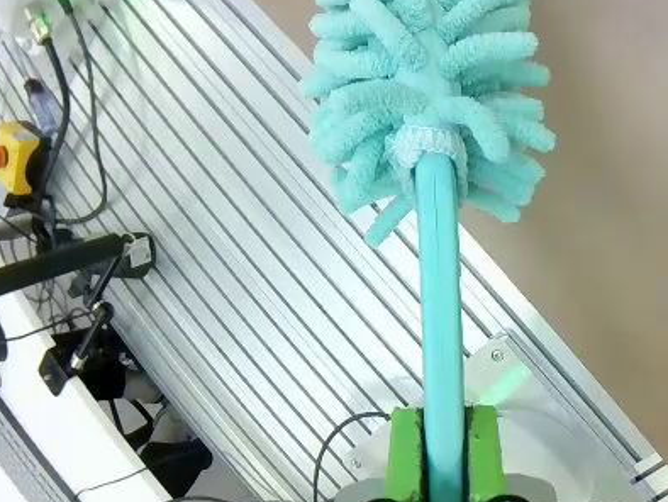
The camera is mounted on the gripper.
what depth is the spot at <100, 290> at
Use m. -> 0.636 meters
ok so the spot at <482, 148> and the spot at <633, 443>, which one is further away from the camera in this shot -> the spot at <633, 443>
Which is nearer to the camera, would you say: the spot at <300, 490> or the spot at <161, 406>? -> the spot at <300, 490>
